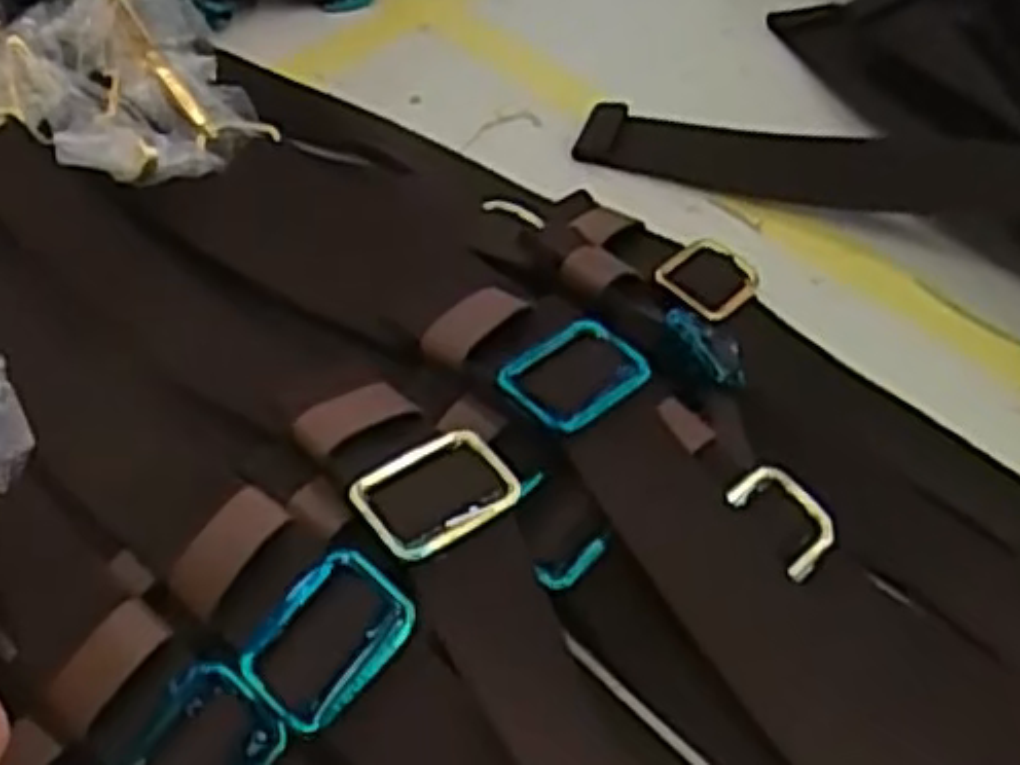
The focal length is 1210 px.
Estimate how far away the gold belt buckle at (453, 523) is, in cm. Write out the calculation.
Endpoints: (372, 531), (499, 455)
Actual size ≈ 4.1 cm
Size in pixels = √((499 − 372)² + (531 − 455)²) = 148 px
Depth = focal length × actual size / size in pixels = 1210 × 4.1 / 148 = 33.5 cm
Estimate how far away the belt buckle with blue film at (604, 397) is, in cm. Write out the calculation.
Endpoints: (525, 412), (625, 340)
Actual size ≈ 3.7 cm
Size in pixels = √((625 − 525)² + (412 − 340)²) = 123 px
Depth = focal length × actual size / size in pixels = 1210 × 3.7 / 123 = 36.4 cm
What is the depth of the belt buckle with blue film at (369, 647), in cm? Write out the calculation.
Endpoints: (388, 577), (266, 703)
Actual size ≈ 4.6 cm
Size in pixels = √((388 − 266)² + (703 − 577)²) = 175 px
Depth = focal length × actual size / size in pixels = 1210 × 4.6 / 175 = 31.8 cm
